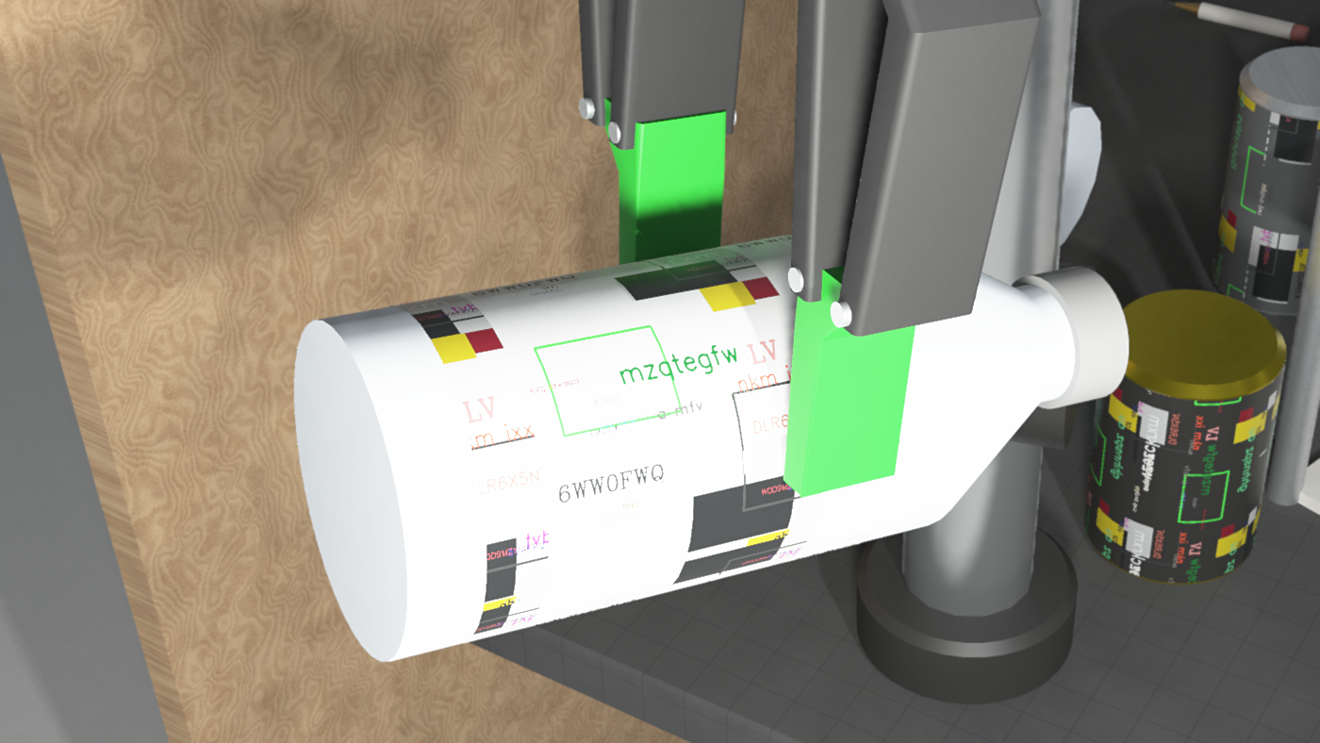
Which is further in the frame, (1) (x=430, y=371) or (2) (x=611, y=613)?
(2) (x=611, y=613)

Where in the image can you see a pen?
(1245, 20)

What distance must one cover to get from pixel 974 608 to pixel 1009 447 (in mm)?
83

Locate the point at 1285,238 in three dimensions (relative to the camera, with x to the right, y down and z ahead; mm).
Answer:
(306, -65, 1006)

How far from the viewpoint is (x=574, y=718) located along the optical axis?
1.499m

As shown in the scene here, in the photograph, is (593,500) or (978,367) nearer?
(593,500)

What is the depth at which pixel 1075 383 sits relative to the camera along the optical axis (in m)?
0.446

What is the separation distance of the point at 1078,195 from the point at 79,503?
4.555ft

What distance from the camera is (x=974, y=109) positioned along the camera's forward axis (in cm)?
33.5

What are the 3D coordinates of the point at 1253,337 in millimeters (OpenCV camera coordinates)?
(244, -14, 846)

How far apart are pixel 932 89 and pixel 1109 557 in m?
0.601

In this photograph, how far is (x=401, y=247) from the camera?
1138 mm

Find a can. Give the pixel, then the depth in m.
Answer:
(1185,438), 0.836 m

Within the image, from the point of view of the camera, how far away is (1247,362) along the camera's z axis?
833 millimetres

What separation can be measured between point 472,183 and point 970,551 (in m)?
0.469

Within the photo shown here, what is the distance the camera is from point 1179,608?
878mm

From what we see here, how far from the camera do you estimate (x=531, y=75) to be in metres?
1.196

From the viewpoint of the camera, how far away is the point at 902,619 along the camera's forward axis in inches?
32.77

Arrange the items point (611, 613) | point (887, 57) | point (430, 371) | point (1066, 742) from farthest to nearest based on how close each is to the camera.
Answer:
point (611, 613) → point (1066, 742) → point (430, 371) → point (887, 57)
